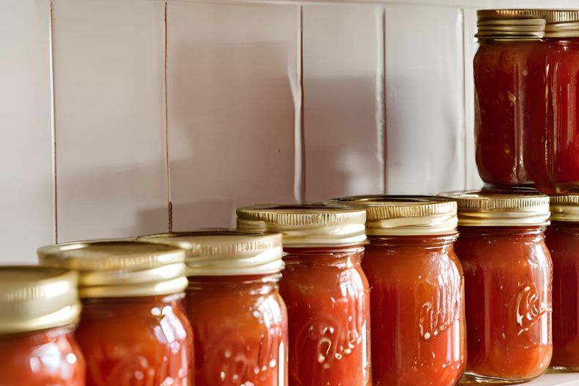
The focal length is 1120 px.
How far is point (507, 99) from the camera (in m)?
1.13
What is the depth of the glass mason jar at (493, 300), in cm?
100.9
